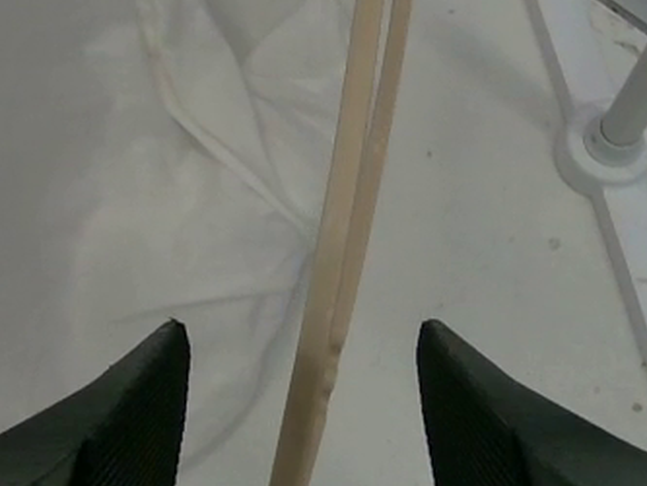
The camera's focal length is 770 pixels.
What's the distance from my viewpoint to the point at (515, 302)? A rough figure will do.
48 cm.
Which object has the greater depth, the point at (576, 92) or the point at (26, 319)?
The point at (576, 92).
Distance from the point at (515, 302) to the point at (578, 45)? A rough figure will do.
18 cm.
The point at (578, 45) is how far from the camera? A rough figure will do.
50 cm.
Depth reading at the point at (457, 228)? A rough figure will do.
49 cm.
